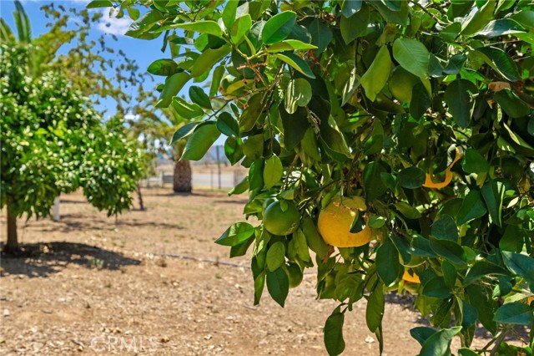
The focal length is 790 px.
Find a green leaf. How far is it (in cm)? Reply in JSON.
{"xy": [377, 73], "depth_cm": 122.3}
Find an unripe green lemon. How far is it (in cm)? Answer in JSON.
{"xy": [402, 83], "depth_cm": 126.2}
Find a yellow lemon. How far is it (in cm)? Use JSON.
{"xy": [343, 222], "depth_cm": 135.9}
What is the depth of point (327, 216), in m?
1.375
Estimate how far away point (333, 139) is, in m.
1.270
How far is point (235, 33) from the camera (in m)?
1.201
